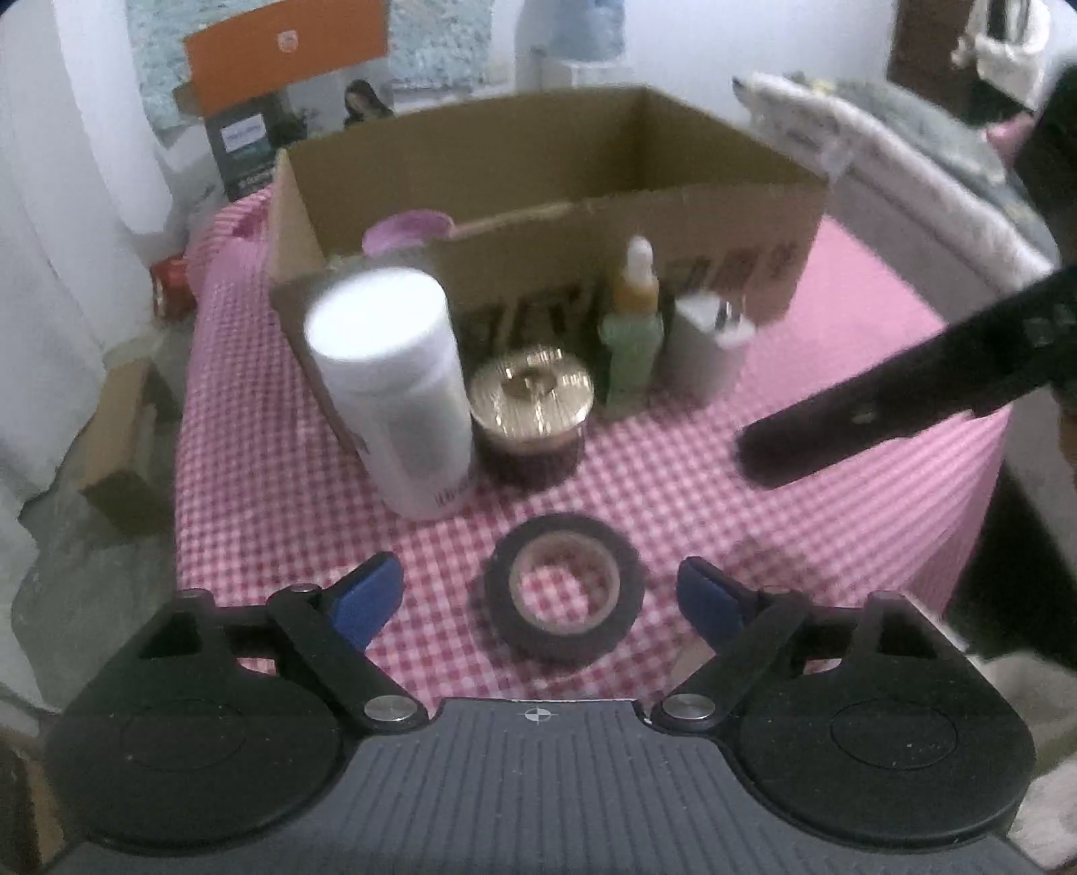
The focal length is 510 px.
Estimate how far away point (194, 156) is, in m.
1.140
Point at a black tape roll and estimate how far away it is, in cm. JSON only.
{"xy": [589, 639], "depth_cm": 17.3}
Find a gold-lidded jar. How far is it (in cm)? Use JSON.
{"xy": [532, 399], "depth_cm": 20.4}
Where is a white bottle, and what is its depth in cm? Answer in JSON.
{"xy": [379, 332], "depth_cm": 14.2}
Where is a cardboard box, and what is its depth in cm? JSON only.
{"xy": [274, 74], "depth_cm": 69.7}
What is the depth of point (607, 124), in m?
0.348
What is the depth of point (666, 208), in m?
0.190
